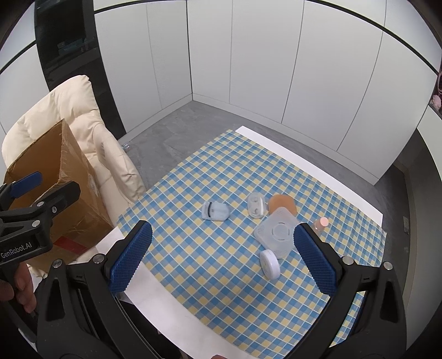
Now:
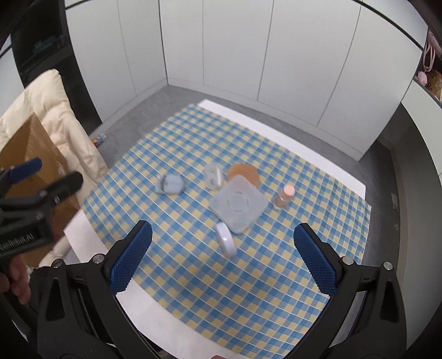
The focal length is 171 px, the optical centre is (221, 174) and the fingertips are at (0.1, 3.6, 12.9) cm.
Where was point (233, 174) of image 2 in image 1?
[276, 205]
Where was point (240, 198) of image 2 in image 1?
[283, 228]
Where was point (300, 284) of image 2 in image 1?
[325, 302]
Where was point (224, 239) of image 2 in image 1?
[271, 265]
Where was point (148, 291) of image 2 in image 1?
[191, 310]
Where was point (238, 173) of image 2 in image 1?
[281, 205]
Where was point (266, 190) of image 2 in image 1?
[301, 219]
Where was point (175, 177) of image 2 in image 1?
[221, 204]
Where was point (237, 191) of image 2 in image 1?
[281, 222]
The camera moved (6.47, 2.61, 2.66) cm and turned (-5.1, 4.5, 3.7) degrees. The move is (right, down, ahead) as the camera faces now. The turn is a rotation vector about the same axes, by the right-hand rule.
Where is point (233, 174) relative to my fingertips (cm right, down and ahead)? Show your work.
Same point in image 1: (276, 205)
Lens distortion: too large to triangulate
Depth ≈ 33.3 cm
Right of the camera = (x - centre x) * depth / focal length = (233 - 221) * 33.3 / 171 = 2.3 cm
Down from the camera = (y - centre y) * depth / focal length = (174 - 174) * 33.3 / 171 = 0.0 cm
Offset = (right, down, depth) - fingertips = (2.3, 0.0, 33.3) - (0.1, 3.6, 12.9) = (2.2, -3.6, 20.4) cm
Between the fingers? no
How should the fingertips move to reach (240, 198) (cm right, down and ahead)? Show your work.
Same point in image 1: (283, 228)
Lens distortion: too large to triangulate
Depth ≈ 28.2 cm
Right of the camera = (x - centre x) * depth / focal length = (240 - 221) * 28.2 / 171 = 3.1 cm
Down from the camera = (y - centre y) * depth / focal length = (198 - 174) * 28.2 / 171 = 4.0 cm
Offset = (right, down, depth) - fingertips = (3.1, 4.0, 28.2) - (0.1, 3.6, 12.9) = (3.0, 0.4, 15.3) cm
Between the fingers? no
